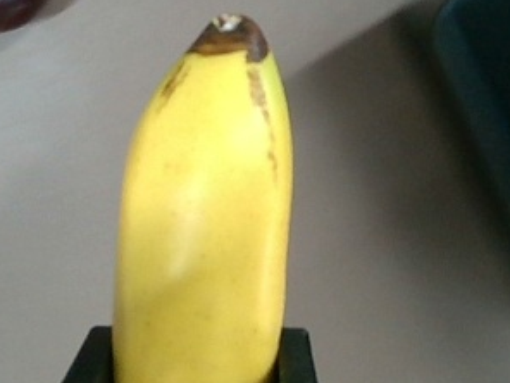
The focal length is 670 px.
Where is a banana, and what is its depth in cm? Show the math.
Pixel: (207, 188)
Endpoints: (116, 275), (285, 282)
Size in the image = √((285 − 116)² + (282 − 275)²) = 169 px
Physical size ≈ 3.5 cm
Distance = focal length × physical size / size in the image = 670 × 3.5 / 169 = 13.9 cm
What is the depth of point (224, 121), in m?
0.129
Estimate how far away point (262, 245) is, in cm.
13.6
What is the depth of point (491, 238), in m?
0.400
